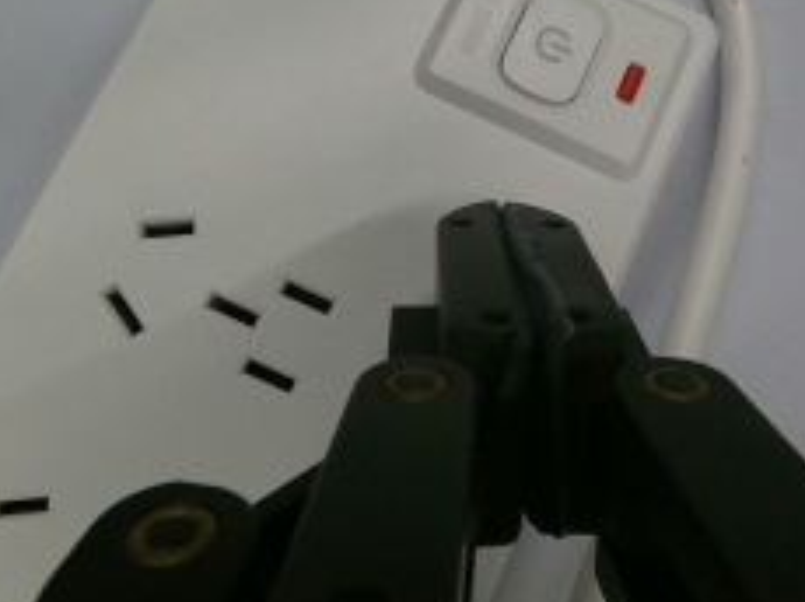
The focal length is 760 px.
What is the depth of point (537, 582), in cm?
13.1
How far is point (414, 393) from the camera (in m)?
0.07
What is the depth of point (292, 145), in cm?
11.6
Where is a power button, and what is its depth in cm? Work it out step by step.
Pixel: (558, 33)
Edge pixels: (515, 26), (591, 64)
Size in the image = sqrt((591 - 515)**2 + (64 - 26)**2) = 85 px
True size ~ 1.3 cm
Distance = focal length * true size / size in the image = 760 * 1.3 / 85 = 11.6 cm
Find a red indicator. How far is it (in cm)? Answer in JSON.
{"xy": [631, 82], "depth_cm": 11.9}
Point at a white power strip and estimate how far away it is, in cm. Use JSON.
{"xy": [390, 64], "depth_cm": 11.9}
